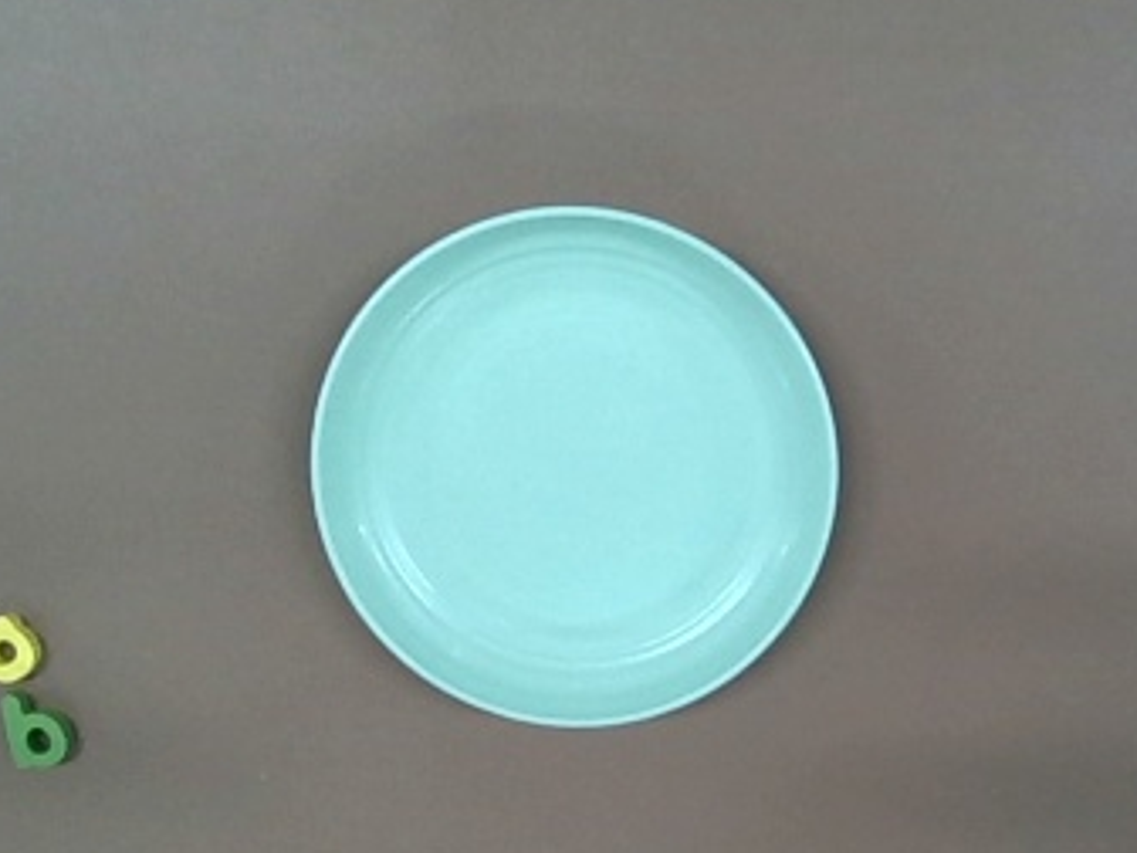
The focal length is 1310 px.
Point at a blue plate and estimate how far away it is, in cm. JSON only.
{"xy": [573, 428], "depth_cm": 50.8}
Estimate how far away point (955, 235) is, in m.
0.493
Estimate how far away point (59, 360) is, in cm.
50.8
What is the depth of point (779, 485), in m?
0.507
